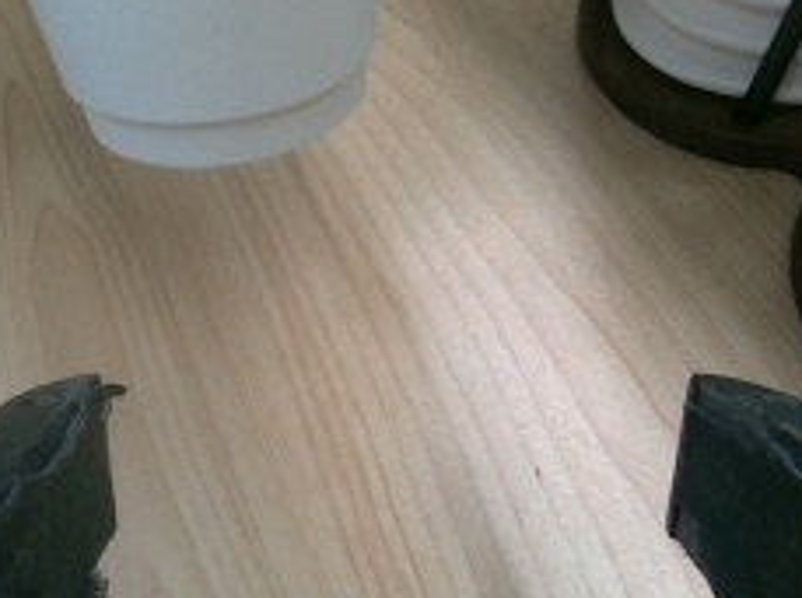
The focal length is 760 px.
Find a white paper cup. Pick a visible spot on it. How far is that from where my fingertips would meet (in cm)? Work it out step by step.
Where the fingertips would meet: pixel (391, 421), depth ~ 11.2 cm
White paper cup: pixel (204, 47), depth ~ 12.3 cm
Forward = object depth - fingertip depth = 12.3 - 11.2 = 1.1 cm
Right of the fingertips ~ -2.9 cm
Down from the fingertips ~ -6.0 cm
Distance = sqrt(forward**2 + right**2 + down**2) = sqrt(1.1**2 + (-2.9)**2 + (-6.0)**2) = 6.8 cm
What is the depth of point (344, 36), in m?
0.13
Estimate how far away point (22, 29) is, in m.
0.27
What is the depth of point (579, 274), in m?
0.20
